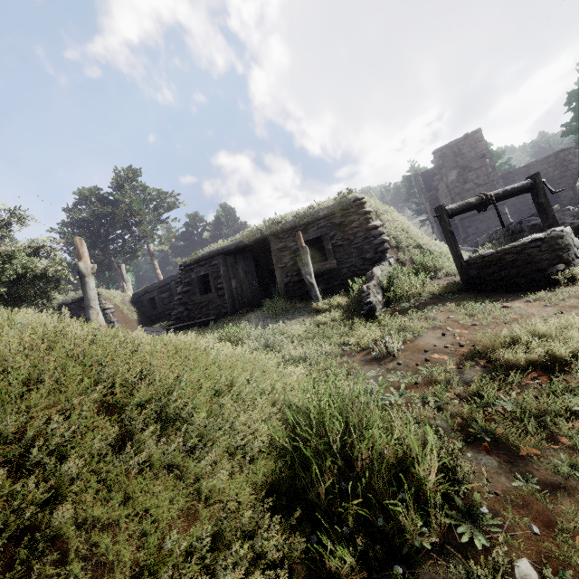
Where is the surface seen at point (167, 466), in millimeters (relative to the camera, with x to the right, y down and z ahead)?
(-754, 1097, 1795)

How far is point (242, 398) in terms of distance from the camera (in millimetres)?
2557

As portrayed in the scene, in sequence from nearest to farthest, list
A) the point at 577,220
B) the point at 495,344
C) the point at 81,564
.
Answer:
the point at 81,564, the point at 495,344, the point at 577,220

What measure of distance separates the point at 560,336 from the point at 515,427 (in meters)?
1.50

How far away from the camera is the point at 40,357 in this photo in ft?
6.04

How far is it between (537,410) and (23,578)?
3.39 metres

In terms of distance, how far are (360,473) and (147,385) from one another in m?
1.63

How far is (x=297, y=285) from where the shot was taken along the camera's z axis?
1022cm

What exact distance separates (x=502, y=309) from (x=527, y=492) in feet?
11.1

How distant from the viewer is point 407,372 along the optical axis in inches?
139

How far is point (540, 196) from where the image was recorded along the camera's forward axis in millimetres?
6105

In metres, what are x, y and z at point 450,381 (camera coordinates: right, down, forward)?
(1.77, 1.01, 3.20)

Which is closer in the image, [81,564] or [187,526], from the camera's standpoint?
[81,564]

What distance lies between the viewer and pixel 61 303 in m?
14.4

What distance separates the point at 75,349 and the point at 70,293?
1539 cm

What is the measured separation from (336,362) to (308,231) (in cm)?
632

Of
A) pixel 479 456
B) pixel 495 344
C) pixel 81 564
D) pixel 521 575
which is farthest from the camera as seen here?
pixel 495 344

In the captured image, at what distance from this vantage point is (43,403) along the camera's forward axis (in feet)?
5.34

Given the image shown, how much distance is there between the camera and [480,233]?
20.8 metres

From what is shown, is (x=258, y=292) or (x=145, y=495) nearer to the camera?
(x=145, y=495)

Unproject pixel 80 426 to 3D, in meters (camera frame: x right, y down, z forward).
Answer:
(-1.22, 0.80, 1.70)

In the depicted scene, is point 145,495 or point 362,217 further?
point 362,217

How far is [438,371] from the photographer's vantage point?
330 centimetres
